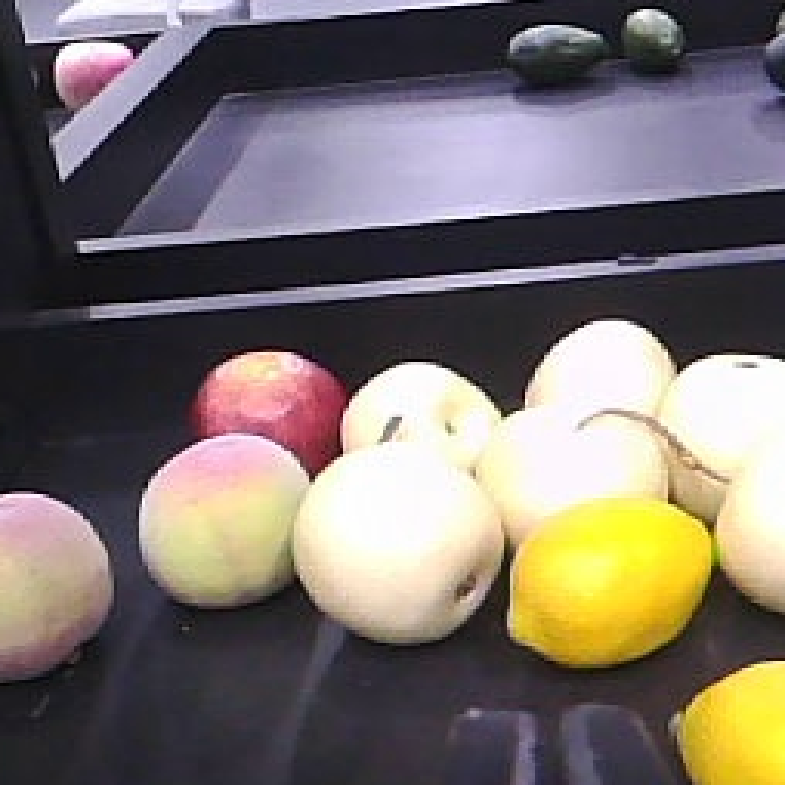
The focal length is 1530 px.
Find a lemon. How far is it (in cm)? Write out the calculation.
Location: (610, 576)
Edge pixels: (511, 581), (706, 581)
Apparent span = 706 − 511 = 195 px
Actual span ≈ 7.8 cm
Distance from the camera = focal length × actual span ÷ apparent span = 1530 × 7.8 ÷ 195 = 61.2 cm
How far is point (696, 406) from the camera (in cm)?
68.2
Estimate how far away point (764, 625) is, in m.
0.629
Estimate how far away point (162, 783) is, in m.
0.577
